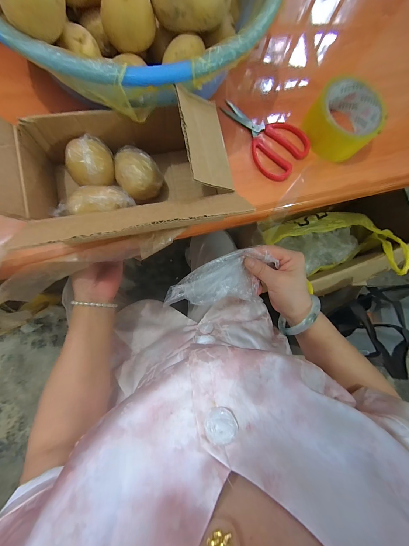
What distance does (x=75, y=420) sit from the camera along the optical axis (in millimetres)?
278

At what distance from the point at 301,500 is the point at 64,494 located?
6.60 inches

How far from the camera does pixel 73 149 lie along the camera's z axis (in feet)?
0.831

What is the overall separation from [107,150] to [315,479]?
37.0 cm

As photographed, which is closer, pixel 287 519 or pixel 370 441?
pixel 287 519

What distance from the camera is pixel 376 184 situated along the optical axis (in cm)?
36.7

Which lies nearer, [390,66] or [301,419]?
[301,419]

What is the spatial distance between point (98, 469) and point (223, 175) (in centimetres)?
28.5

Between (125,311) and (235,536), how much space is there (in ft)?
1.276

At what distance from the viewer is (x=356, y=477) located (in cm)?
15.4

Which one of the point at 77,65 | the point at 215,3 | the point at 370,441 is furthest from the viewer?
the point at 215,3

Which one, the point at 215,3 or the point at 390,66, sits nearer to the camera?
the point at 215,3

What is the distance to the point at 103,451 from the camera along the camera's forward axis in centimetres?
17.5

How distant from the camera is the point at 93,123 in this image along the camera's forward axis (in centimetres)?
25.7

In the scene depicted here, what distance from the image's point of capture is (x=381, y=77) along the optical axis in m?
0.408

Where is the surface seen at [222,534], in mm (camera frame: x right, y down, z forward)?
(12, 174, 140)

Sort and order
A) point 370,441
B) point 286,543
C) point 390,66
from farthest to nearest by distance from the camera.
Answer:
1. point 390,66
2. point 370,441
3. point 286,543

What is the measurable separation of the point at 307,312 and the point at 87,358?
0.314 metres

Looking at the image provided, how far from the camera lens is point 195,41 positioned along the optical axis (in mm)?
237

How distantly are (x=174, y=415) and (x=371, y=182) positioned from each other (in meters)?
0.438

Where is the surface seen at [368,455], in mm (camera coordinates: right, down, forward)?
(124, 138, 162)

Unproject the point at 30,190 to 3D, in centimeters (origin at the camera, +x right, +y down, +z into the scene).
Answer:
(-17.6, -8.3, 22.8)

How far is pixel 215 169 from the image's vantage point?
0.232m
